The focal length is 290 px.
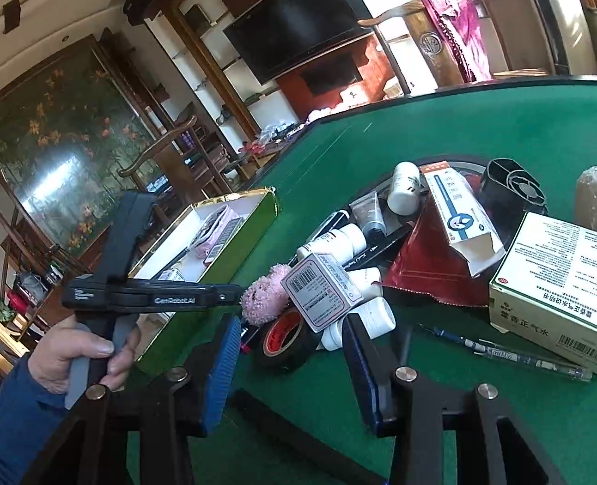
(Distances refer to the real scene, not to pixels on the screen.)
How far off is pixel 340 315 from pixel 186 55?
330.1 centimetres

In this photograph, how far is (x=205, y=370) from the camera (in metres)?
0.08

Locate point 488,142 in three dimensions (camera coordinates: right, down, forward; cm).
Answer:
(25.2, -13.3, 29.8)

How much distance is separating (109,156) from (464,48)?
3.28m

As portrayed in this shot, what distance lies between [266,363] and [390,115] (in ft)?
1.79

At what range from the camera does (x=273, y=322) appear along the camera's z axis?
227 millimetres

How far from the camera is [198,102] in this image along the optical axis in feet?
9.23

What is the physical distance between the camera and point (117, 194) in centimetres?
266.0

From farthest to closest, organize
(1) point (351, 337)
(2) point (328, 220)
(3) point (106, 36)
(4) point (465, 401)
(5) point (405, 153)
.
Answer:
(3) point (106, 36)
(5) point (405, 153)
(2) point (328, 220)
(1) point (351, 337)
(4) point (465, 401)

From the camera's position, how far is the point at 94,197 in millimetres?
2466

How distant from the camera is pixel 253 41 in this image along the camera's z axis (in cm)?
201.5

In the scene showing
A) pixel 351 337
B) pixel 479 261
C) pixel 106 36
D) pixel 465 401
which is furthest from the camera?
pixel 106 36

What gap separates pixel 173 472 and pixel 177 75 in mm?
3583

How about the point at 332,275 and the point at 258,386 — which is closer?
the point at 332,275

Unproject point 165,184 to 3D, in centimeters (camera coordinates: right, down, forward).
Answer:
(-88.6, -39.4, 173.4)

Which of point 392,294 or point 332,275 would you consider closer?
point 332,275

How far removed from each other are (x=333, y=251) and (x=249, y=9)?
251.7 centimetres

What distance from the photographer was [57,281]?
2.02m

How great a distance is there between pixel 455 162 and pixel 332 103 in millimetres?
2297

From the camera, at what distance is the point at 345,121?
25.60 inches

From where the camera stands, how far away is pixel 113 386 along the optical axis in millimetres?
190

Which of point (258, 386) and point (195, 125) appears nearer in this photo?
point (258, 386)

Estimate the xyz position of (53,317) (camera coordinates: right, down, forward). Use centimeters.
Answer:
(-235.0, 71.1, 191.0)
